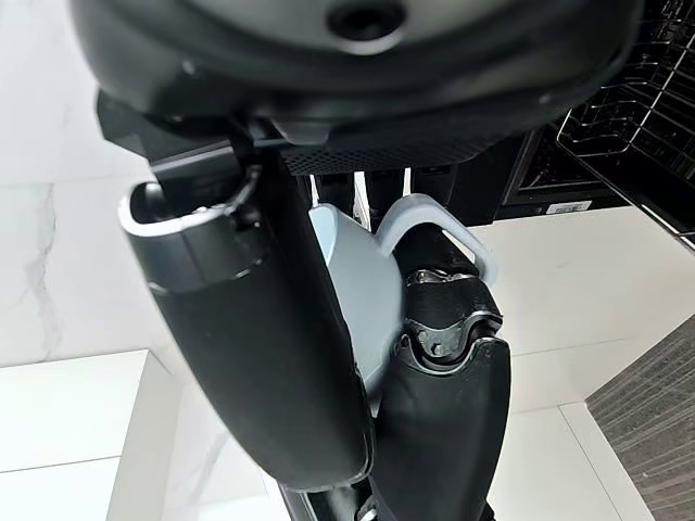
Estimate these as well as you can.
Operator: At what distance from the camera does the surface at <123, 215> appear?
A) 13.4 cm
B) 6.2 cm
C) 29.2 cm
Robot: B)
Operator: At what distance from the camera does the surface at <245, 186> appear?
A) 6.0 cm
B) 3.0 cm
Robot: A)
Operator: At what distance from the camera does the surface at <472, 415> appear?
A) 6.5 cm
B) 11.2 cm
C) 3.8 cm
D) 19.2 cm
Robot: B)
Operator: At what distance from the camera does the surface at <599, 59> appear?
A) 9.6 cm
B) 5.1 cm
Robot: B)
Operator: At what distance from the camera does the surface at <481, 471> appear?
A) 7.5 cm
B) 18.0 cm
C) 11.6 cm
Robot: C)
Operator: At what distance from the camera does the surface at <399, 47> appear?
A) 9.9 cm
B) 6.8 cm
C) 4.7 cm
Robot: C)
